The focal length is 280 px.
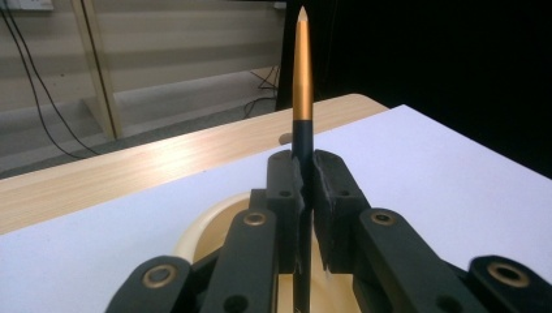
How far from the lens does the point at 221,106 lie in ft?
6.056

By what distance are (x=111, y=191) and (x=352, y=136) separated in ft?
1.011

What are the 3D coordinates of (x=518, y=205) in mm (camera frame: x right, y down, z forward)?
(288, 58, 333)

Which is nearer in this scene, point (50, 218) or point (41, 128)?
point (50, 218)

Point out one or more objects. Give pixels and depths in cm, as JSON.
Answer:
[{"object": "thin black-and-gold brush handle", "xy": [301, 84], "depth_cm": 8.4}]

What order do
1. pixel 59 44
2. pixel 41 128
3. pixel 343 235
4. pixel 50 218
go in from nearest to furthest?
pixel 343 235
pixel 50 218
pixel 59 44
pixel 41 128

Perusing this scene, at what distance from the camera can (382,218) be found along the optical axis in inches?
2.81

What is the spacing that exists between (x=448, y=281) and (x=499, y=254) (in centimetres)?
29.3

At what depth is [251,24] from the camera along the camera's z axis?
1534 mm

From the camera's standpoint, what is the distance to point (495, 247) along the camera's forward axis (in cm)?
27.5

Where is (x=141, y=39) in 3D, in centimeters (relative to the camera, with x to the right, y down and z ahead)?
(-58.1, -50.2, 120.8)

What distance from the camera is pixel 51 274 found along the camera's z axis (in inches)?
7.65

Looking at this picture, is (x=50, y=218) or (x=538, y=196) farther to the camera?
(x=538, y=196)

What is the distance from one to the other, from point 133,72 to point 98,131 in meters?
0.367

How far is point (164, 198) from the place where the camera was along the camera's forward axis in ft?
0.864

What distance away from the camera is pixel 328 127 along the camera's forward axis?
45.6 cm

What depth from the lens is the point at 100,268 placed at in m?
0.203

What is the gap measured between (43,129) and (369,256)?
4.971 feet
